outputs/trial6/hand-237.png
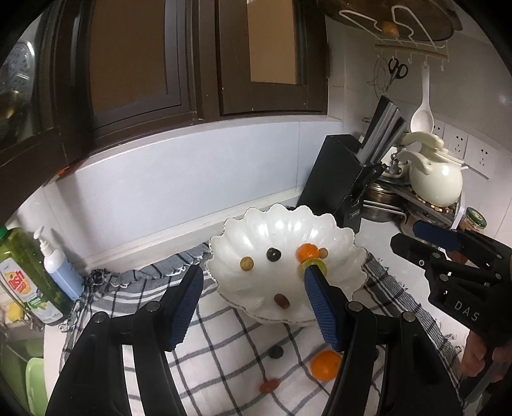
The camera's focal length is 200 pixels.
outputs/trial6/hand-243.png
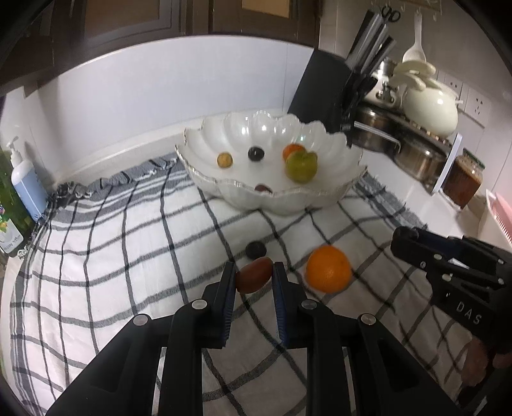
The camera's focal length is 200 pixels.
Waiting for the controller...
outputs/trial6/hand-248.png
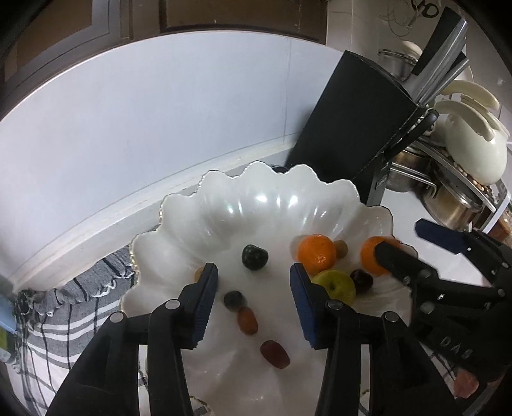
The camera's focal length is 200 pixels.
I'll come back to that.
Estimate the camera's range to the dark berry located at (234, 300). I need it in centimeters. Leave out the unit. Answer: 18.5
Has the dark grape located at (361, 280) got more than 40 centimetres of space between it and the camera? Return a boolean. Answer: False
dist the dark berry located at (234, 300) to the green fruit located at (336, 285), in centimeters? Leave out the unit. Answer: 10.0
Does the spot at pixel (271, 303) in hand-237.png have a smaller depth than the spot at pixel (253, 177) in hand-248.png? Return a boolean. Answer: False
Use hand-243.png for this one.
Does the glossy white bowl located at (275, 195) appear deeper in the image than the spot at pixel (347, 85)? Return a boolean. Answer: False
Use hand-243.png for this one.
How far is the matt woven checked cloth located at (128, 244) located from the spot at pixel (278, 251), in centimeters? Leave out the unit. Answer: 18.7
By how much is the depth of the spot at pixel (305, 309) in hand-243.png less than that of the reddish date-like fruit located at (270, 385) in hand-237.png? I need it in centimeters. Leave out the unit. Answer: 11.9
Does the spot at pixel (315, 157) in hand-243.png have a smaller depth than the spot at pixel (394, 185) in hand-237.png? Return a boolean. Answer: True
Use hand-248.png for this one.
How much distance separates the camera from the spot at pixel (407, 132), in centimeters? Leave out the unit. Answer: 15.2
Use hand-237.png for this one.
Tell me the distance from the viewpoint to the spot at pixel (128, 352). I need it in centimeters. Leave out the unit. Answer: 22.1
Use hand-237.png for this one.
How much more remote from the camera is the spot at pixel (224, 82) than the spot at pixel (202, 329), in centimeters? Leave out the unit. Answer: 8.5
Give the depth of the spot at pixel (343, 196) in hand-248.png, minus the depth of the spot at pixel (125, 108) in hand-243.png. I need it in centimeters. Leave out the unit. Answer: -3.9
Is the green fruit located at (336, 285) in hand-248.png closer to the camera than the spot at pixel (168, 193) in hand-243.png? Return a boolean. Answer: True
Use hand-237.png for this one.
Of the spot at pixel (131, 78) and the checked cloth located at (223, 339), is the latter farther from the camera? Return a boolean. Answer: False
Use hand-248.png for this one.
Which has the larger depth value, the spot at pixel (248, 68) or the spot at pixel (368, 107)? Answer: spot at pixel (248, 68)
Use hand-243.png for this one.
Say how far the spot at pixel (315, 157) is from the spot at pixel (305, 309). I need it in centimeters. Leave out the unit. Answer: 25.8
